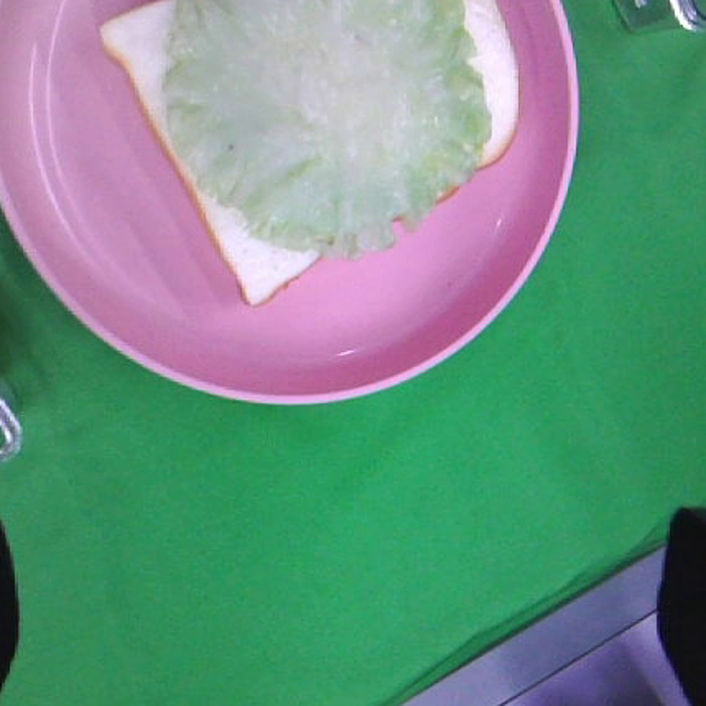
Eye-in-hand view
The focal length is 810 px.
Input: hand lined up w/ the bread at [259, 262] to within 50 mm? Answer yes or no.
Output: Yes.
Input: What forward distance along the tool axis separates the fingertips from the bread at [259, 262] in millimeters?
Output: 189
